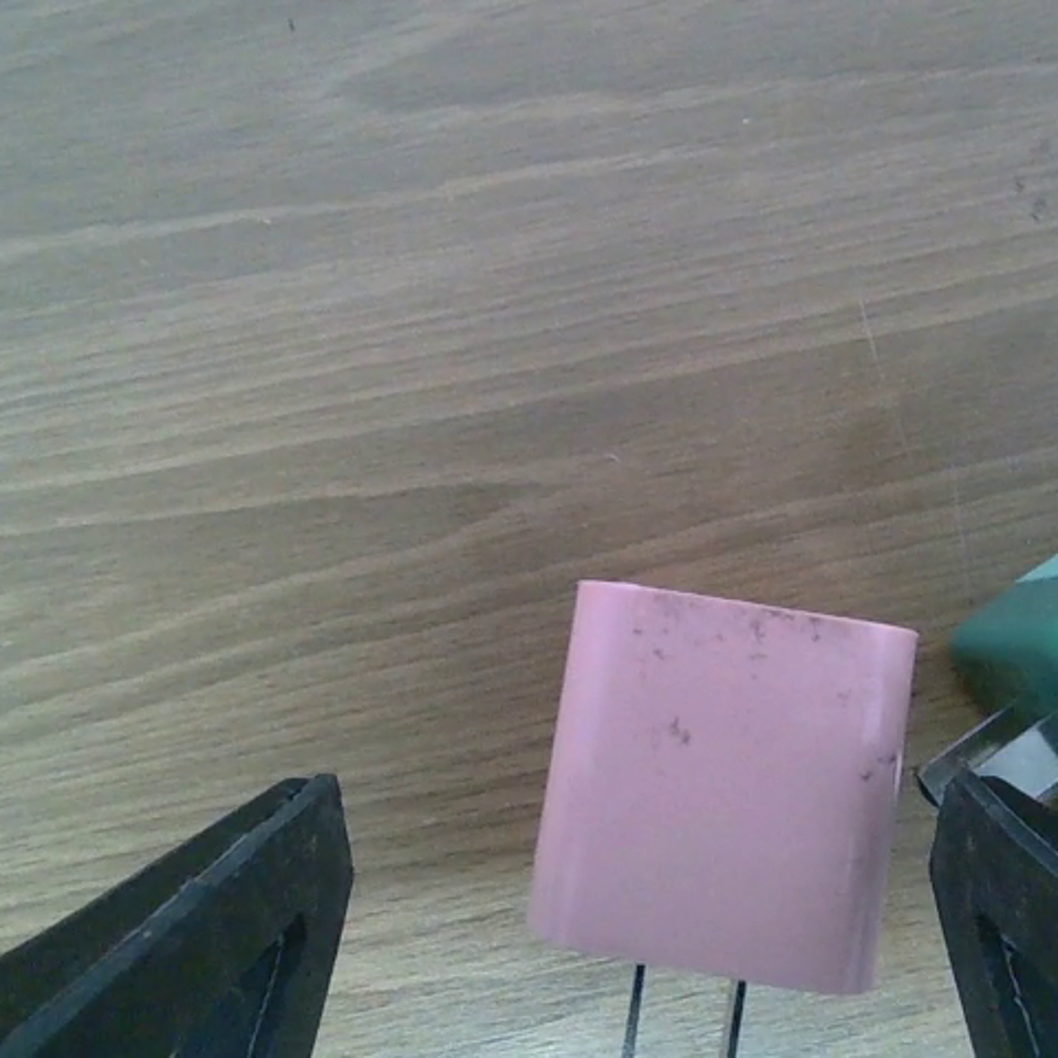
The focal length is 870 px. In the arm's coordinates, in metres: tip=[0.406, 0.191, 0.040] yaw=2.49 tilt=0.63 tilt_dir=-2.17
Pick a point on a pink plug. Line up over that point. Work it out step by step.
Pink plug: at (728, 765)
Going straight down, the gripper lands at: (645, 827)
Offset right in the image: about 0.009 m
Offset up in the image: about 0.007 m
Image right, in the arm's axes = (cos(yaw), sin(yaw)) = (cos(2.49), sin(2.49)) = (-0.795, 0.606)
Image up, in the arm's axes = (-sin(yaw), cos(yaw)) = (-0.606, -0.795)
Move = offset right * image right + offset up * image up = 0.009 * (-0.795, 0.606) + 0.007 * (-0.606, -0.795) = (-0.011, 0.000) m
Goal = tip + move = (0.406, 0.191) + (-0.011, 0.000) = (0.395, 0.191) m
Length of the move = sqrt((-0.011)^2 + 0.000^2) = 0.011 m
Lined up before moving (within 0.02 m)? 0.011 < 0.02, so yes
